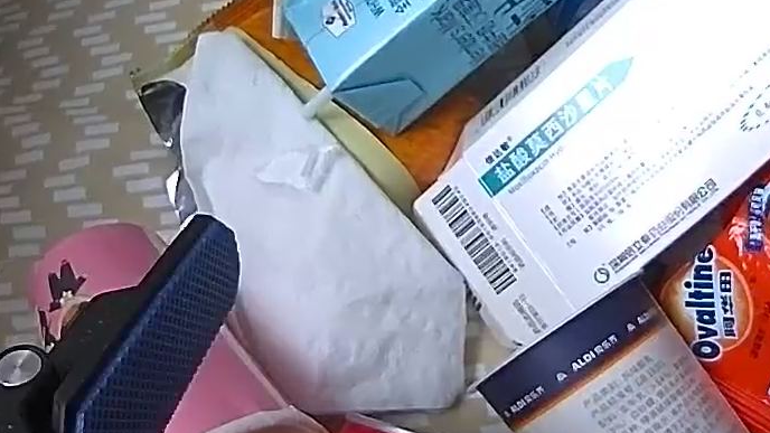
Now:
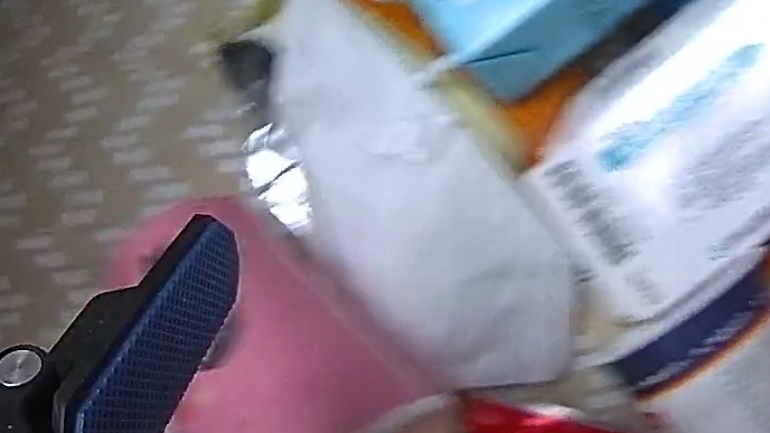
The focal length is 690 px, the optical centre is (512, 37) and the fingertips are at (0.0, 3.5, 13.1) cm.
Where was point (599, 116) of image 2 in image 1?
[481, 140]
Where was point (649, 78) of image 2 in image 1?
[528, 99]
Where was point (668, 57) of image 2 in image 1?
[546, 76]
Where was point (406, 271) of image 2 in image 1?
[292, 297]
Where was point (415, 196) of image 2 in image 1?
[301, 225]
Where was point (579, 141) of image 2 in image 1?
[461, 166]
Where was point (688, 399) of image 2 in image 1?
[552, 428]
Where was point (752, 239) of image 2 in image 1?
[641, 260]
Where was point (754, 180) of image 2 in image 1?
[640, 198]
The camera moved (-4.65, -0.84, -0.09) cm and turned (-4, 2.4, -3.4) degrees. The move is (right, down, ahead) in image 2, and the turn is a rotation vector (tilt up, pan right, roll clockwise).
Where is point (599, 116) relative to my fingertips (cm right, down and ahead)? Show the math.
Match in image 1: (481, 140)
Lens distortion: small
Without the rotation = (481, 140) rotated by (4, -2.4, 3.4) degrees = (448, 89)
Disparity in x = 448 - 599 = -151 px
Pixels from centre = 448 - 512 = -64 px
Depth = (focal length * move right - pixels from centre * move ahead) / disparity = (690 * (-4.65) - (-64) * (-0.09)) / (-151) = (-3208.5 - 5.76) / (-151) = -3214.26 / (-151) = 21.3 cm
Right of the camera = (x - centre x) * depth / focal length = (599 - 512) * 21.3 / 690 = 2.7 cm
Down from the camera = (y - centre y) * depth / focal length = (116 - 37) * 21.3 / 690 = 2.4 cm
From the fingertips = (right, down, depth) - fingertips = (2.7, 2.4, 21.3) - (0.0, 3.5, 13.1) = (2.7, -1.1, 8.2) cm
Between the fingers? no
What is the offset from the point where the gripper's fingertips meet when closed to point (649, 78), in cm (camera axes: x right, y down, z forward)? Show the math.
Match in image 1: (528, 99)
Lens distortion: small
Without the rotation = (528, 99) rotated by (4, -2.4, 3.4) degrees = (497, 51)
Disparity in x = 497 - 649 = -152 px
Pixels from centre = 497 - 512 = -15 px
Depth = (focal length * move right - pixels from centre * move ahead) / disparity = (690 * (-4.65) - (-15) * (-0.09)) / (-152) = (-3208.5 - 1.35) / (-152) = -3209.85 / (-152) = 21.1 cm
Right of the camera = (x - centre x) * depth / focal length = (649 - 512) * 21.1 / 690 = 4.2 cm
Down from the camera = (y - centre y) * depth / focal length = (78 - 37) * 21.1 / 690 = 1.3 cm
From the fingertips = (right, down, depth) - fingertips = (4.2, 1.3, 21.1) - (0.0, 3.5, 13.1) = (4.2, -2.2, 8.0) cm
Between the fingers? no
